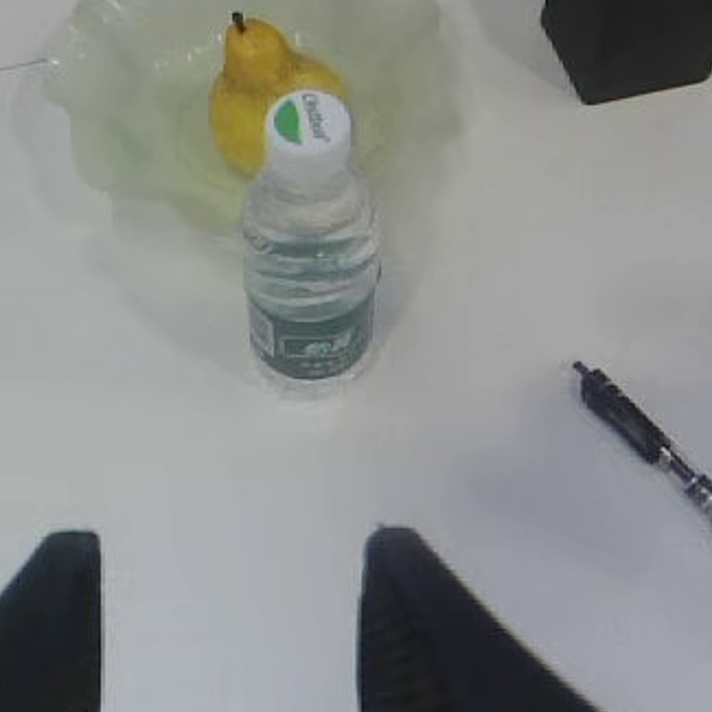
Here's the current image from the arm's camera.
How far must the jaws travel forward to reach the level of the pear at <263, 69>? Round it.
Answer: 45 centimeters.
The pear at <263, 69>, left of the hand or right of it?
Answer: Right.
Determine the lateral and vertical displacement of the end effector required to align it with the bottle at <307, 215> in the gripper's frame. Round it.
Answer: Right by 3 centimeters / down by 4 centimeters.
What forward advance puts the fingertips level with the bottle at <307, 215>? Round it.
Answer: 30 centimeters.
